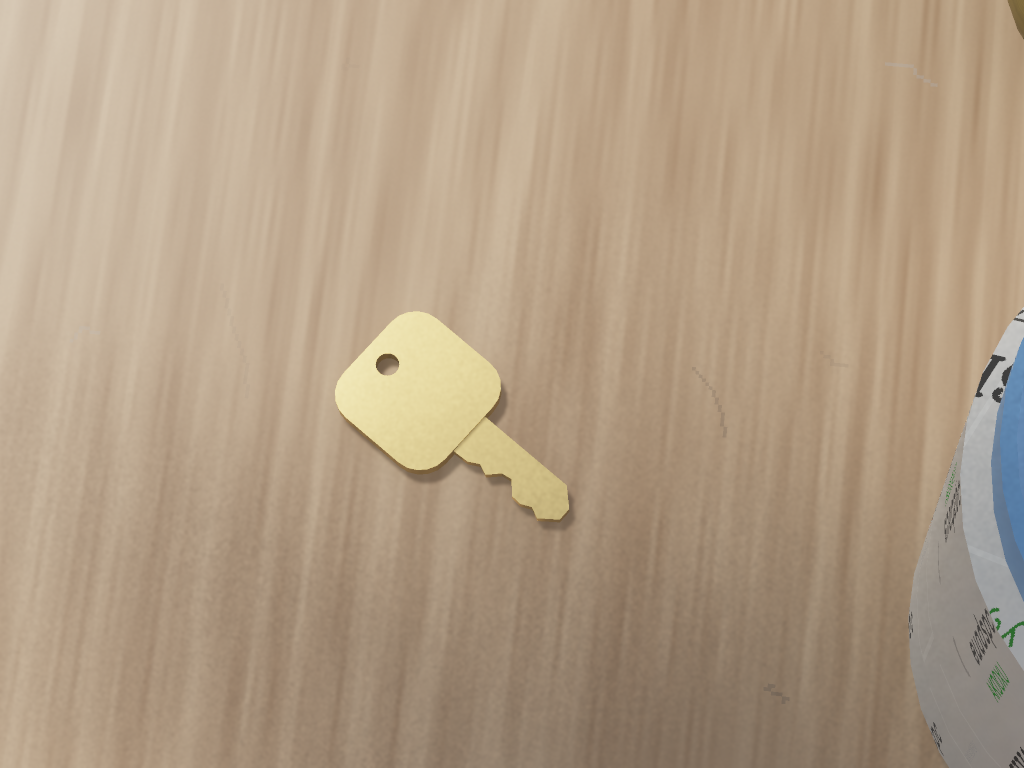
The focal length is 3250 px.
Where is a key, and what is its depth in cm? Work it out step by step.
Location: (441, 411)
Endpoints: (366, 348), (564, 516)
Size in pixels = √((564 − 366)² + (516 − 348)²) = 260 px
Actual size ≈ 4.5 cm
Depth = focal length × actual size / size in pixels = 3250 × 4.5 / 260 = 56.2 cm
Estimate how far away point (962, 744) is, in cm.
50.3
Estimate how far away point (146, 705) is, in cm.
53.7
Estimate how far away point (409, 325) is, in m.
0.552
